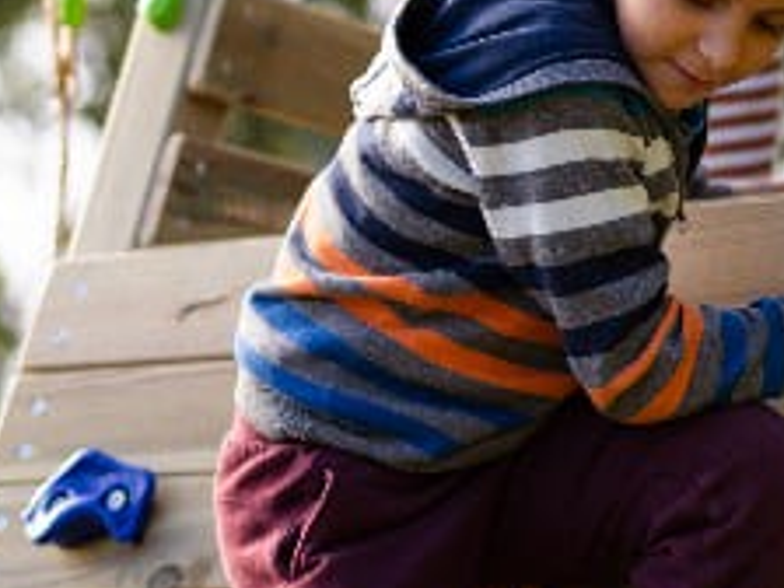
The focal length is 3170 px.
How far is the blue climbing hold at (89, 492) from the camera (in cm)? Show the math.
Endpoints: (25, 508), (154, 508)
True size ~ 14.6 cm
Apparent size = 154 - 25 = 129 px
Distance = focal length * true size / apparent size = 3170 * 14.6 / 129 = 358.8 cm
